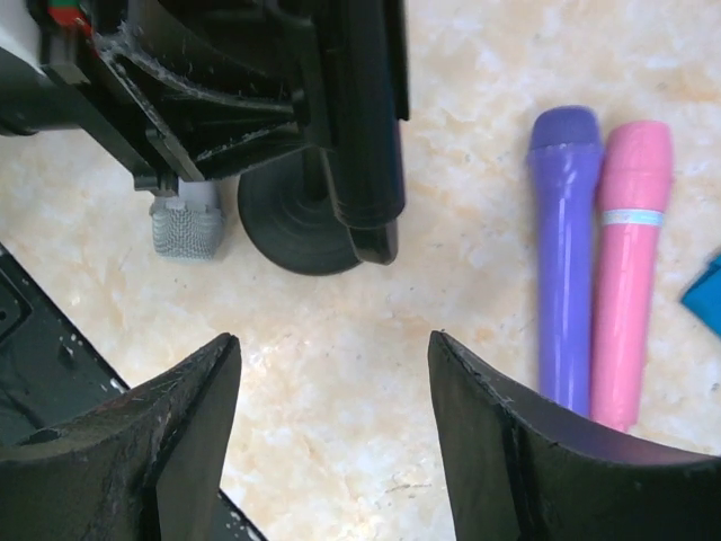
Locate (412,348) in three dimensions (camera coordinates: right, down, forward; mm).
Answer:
(37, 56, 348)

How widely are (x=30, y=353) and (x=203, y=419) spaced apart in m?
0.309

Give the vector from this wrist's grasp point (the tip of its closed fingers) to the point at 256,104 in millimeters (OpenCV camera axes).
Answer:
(-29, -81, 23)

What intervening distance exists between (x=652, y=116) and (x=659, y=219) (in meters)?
0.094

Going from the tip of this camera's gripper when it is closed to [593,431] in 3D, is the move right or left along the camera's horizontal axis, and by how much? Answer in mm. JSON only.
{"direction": "right", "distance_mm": 46}

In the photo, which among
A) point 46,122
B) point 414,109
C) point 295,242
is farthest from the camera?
point 414,109

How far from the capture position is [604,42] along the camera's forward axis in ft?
1.217

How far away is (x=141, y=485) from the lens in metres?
0.074

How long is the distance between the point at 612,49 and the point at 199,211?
0.326 meters

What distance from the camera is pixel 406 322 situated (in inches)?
13.76

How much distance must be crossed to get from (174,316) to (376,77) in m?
0.257

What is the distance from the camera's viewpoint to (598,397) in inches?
12.74

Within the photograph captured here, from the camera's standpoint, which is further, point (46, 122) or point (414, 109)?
point (414, 109)

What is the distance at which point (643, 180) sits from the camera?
319mm

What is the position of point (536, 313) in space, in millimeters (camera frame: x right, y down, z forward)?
(126, 31, 352)

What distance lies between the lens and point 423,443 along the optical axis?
34.2 centimetres

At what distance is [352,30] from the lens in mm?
141

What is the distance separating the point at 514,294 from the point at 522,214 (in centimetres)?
5.9

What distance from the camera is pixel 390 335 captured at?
0.348 m

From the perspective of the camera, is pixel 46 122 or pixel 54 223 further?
pixel 54 223

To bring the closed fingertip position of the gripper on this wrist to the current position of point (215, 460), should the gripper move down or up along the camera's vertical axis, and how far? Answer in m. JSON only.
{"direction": "down", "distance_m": 0.025}

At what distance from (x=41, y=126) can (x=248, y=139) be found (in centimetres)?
7.3

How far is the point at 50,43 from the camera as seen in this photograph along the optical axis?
0.130 meters

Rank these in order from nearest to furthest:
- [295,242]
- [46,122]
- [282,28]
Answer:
[282,28] < [46,122] < [295,242]

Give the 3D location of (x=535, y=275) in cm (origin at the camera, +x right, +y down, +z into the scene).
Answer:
(12.6, 0.4, 35.4)

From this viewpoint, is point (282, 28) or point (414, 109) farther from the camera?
point (414, 109)

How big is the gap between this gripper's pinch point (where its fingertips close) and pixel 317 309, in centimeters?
20.2
